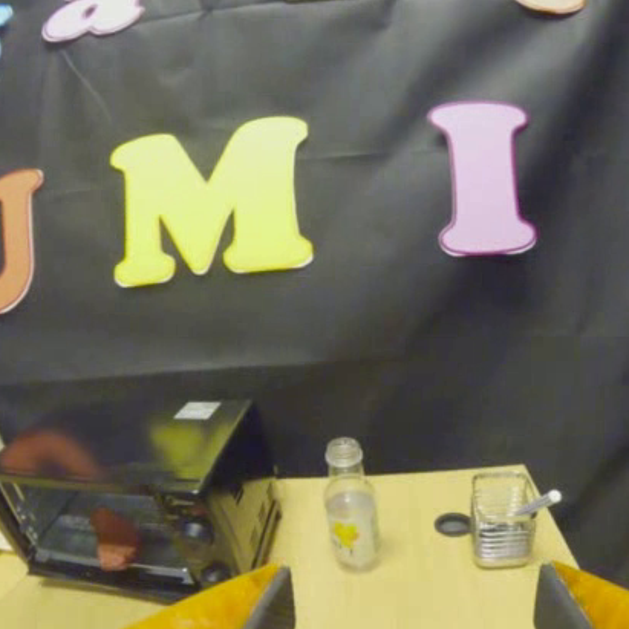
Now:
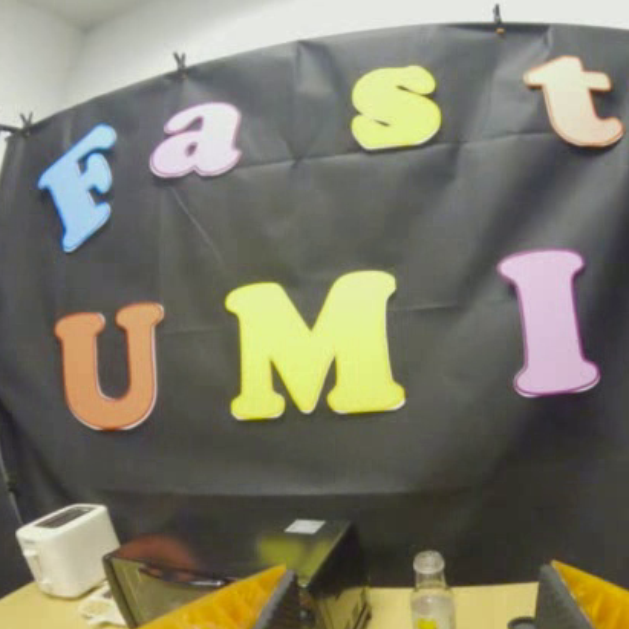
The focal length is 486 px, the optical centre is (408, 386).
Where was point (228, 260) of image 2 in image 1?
[118, 116]
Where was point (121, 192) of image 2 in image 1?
[8, 63]
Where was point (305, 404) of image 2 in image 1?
[198, 265]
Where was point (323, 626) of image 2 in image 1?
[224, 538]
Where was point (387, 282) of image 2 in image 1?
[298, 128]
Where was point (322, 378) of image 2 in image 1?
[218, 235]
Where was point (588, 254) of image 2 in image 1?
[532, 112]
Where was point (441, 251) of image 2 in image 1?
[363, 99]
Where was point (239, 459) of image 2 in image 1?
[124, 334]
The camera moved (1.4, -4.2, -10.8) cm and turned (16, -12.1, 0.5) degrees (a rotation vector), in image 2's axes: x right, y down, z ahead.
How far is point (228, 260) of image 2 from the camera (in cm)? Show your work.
Same point in image 1: (118, 116)
Lens distortion: too large to triangulate
Depth ~ 94.9 cm
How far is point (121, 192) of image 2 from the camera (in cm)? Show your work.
Same point in image 1: (8, 63)
Lens distortion: too large to triangulate
Depth ~ 95.8 cm
